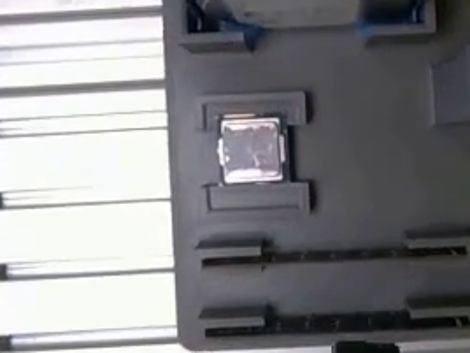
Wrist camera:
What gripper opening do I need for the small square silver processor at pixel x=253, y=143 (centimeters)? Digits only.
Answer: 3.4
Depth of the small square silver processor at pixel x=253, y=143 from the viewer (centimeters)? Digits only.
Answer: 35.8
